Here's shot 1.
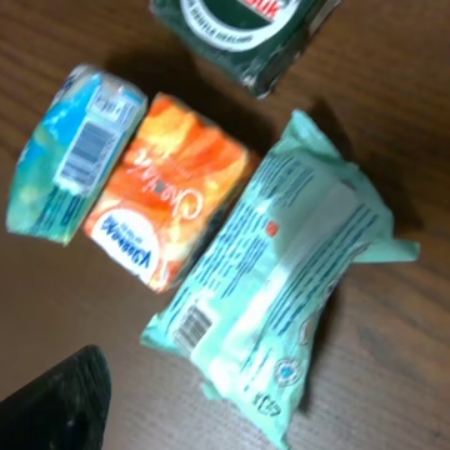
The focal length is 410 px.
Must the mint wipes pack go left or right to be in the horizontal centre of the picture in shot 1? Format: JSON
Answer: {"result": "left"}
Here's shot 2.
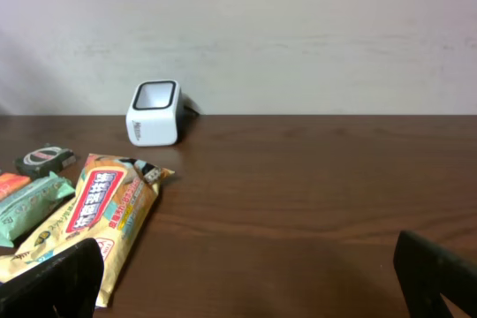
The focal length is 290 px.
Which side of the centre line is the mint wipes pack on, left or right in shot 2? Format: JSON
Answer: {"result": "left"}
